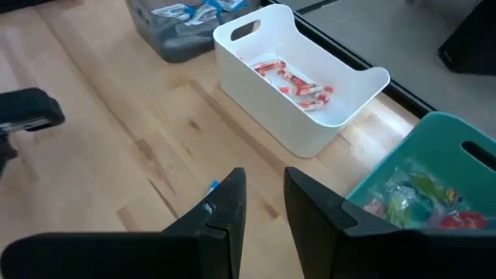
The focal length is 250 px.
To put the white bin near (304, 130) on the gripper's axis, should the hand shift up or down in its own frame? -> down
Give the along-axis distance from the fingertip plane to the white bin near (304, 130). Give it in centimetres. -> 15.8
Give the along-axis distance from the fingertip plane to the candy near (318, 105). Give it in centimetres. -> 25.2
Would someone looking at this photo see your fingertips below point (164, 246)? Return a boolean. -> false
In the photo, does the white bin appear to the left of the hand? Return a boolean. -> false
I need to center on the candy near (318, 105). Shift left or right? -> right
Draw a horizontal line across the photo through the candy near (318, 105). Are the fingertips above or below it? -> below
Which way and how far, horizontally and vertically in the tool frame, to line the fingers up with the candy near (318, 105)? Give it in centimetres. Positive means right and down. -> [9.0, 2.6]
